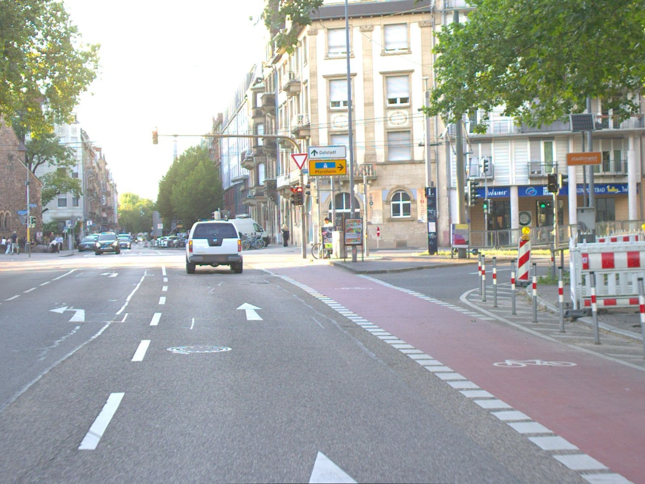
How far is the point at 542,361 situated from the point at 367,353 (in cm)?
205

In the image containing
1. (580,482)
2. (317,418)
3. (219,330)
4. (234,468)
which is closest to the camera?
(580,482)

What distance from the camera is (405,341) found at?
17.8 meters

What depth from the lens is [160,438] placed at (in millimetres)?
9789

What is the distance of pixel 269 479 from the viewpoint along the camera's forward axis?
8.35 meters

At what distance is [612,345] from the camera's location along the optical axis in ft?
57.3

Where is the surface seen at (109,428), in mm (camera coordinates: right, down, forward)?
(-1569, 1371, 10208)

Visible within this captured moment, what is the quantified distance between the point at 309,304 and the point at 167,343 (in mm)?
8751

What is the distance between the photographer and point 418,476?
8.33 m

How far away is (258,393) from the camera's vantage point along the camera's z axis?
12318 mm

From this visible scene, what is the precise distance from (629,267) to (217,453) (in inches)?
542

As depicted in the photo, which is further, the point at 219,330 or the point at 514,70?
the point at 514,70

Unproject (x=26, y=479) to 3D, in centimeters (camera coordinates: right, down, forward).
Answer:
(-176, 140, 820)

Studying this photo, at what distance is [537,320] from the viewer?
21.5m

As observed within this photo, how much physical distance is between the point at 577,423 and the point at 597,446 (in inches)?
43.2

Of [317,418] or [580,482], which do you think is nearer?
[580,482]

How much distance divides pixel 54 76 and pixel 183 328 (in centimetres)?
3989

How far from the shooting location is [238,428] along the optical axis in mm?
10291

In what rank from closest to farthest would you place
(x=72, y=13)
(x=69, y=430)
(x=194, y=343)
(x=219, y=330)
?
(x=69, y=430) < (x=194, y=343) < (x=219, y=330) < (x=72, y=13)

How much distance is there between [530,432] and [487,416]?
0.82m

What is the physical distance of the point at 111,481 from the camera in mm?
8207

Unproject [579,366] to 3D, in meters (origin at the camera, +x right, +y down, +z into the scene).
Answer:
(2.74, 1.32, 14.75)

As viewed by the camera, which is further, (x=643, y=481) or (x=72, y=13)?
(x=72, y=13)
